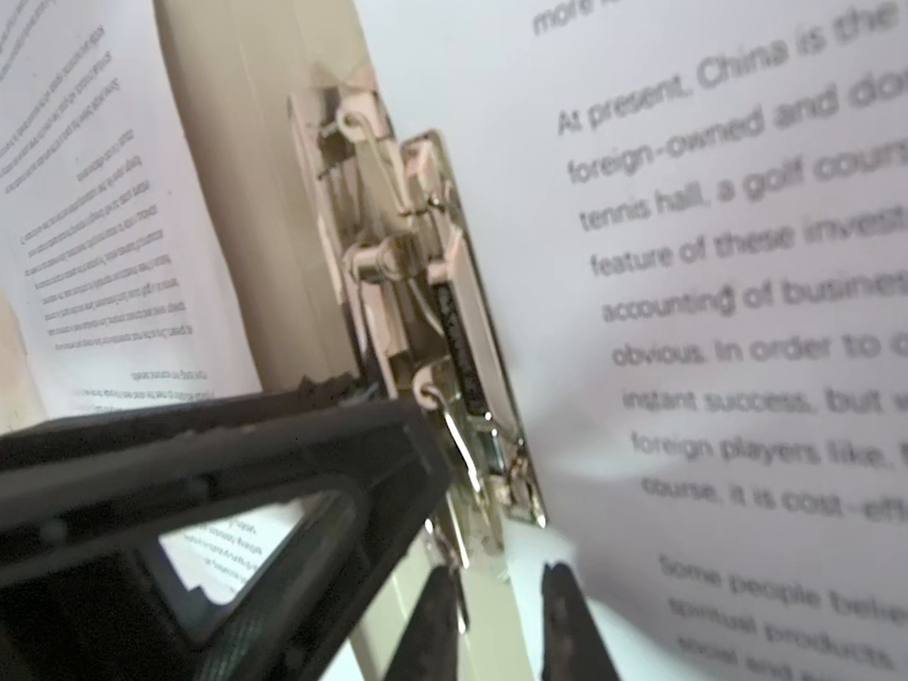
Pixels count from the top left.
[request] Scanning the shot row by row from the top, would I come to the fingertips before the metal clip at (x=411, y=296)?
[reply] No.
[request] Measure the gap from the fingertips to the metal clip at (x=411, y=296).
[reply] 5.0 centimetres.
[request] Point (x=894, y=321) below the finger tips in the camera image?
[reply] No.
